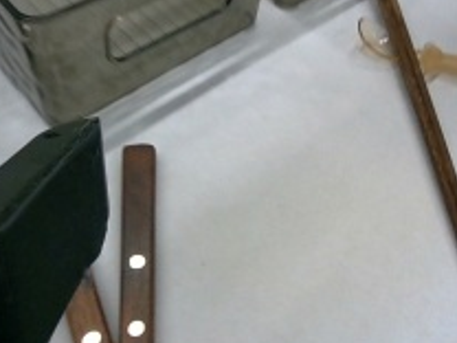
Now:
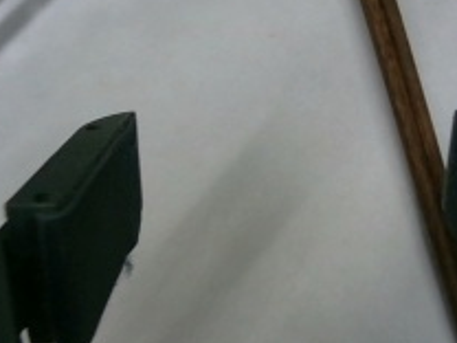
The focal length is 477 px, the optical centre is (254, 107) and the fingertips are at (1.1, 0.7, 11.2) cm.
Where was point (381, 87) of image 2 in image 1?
[423, 147]
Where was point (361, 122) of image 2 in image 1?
[411, 161]
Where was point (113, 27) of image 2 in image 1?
[271, 92]
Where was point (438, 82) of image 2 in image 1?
[456, 151]
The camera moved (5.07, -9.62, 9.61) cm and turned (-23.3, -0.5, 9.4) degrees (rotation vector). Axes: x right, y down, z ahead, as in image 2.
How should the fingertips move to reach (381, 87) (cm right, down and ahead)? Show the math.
Same point in image 1: (423, 147)
Lens distortion: small
With the camera's turn undone = (423, 147) rotated by (23.3, 0.5, -9.4) degrees = (426, -84)
Disparity in y = -84 - 87 = -171 px
Pixels from centre = -84 - 107 = -191 px
Depth = (focal length · move down - pixels from centre · move ahead) / disparity = (477 · (-9.62) - (-191) · 9.61) / (-171) = (-4588.74 - (-1835.51)) / (-171) = -2753.23 / (-171) = 16.1 cm
Right of the camera = (x - centre x) · depth / focal length = (381 - 254) · 16.1 / 477 = 4.3 cm
Down from the camera = (y - centre y) · depth / focal length = (87 - 107) · 16.1 / 477 = -0.7 cm
From the fingertips = (right, down, depth) - fingertips = (4.3, -0.7, 16.1) - (1.1, 0.7, 11.2) = (3.2, -1.4, 4.9) cm
Between the fingers? no
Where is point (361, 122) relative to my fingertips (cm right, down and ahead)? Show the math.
Same point in image 1: (411, 161)
Lens distortion: small
With the camera's turn undone = (411, 161) rotated by (23.3, 0.5, -9.4) degrees = (414, -66)
Disparity in y = -66 - 122 = -188 px
Pixels from centre = -66 - 107 = -173 px
Depth = (focal length · move down - pixels from centre · move ahead) / disparity = (477 · (-9.62) - (-173) · 9.61) / (-188) = (-4588.74 - (-1662.53)) / (-188) = -2926.21 / (-188) = 15.6 cm
Right of the camera = (x - centre x) · depth / focal length = (361 - 254) · 15.6 / 477 = 3.5 cm
Down from the camera = (y - centre y) · depth / focal length = (122 - 107) · 15.6 / 477 = 0.5 cm
From the fingertips = (right, down, depth) - fingertips = (3.5, 0.5, 15.6) - (1.1, 0.7, 11.2) = (2.4, -0.2, 4.4) cm
Between the fingers? no
